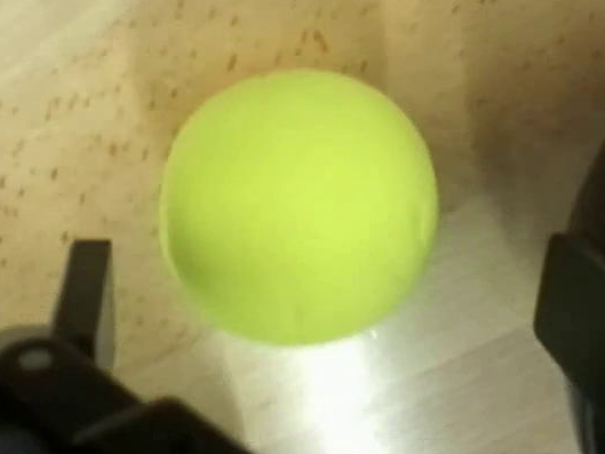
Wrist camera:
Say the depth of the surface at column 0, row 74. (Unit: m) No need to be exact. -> 0.19
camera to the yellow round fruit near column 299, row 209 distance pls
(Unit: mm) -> 157
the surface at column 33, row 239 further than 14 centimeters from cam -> yes
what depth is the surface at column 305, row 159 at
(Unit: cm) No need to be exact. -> 16
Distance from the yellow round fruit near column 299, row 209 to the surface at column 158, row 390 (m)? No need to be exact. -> 0.10
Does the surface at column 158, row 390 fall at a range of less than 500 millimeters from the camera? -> yes
